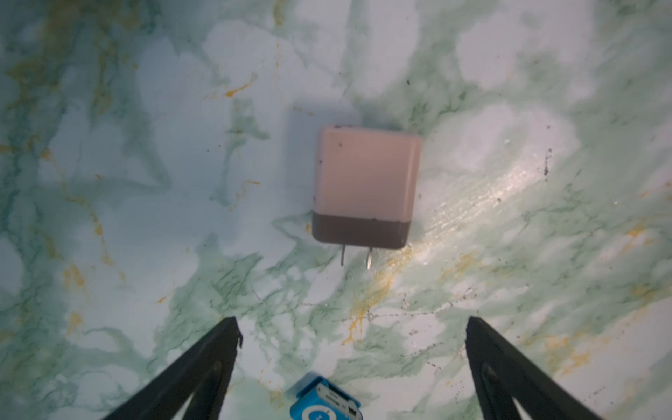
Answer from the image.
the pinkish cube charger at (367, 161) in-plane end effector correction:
Right: 0.8 centimetres; up: 6.0 centimetres
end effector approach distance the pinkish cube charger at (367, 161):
2.3 centimetres
